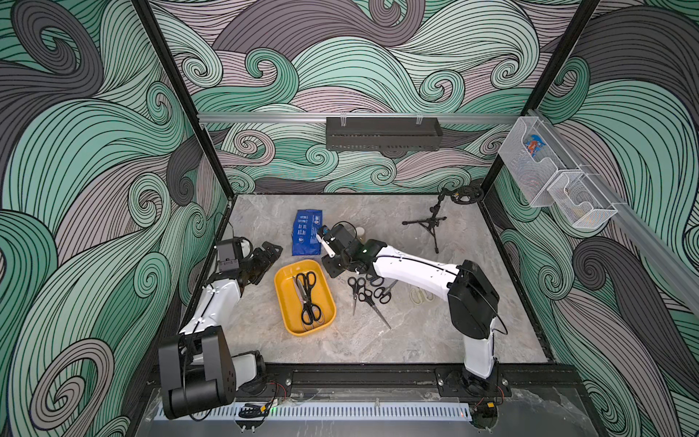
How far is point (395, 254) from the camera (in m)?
0.596
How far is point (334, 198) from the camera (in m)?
1.227
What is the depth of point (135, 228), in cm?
71.2
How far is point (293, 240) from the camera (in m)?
1.049
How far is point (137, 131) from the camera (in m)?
0.725
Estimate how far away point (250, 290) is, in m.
0.946
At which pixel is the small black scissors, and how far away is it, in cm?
(384, 294), 92.3 cm
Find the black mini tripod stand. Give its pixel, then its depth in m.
(472, 195), 0.835 m
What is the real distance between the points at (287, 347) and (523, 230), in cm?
94.2
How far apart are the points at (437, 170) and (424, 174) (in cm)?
5.8
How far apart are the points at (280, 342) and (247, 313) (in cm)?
15.3
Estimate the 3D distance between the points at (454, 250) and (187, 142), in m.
1.077
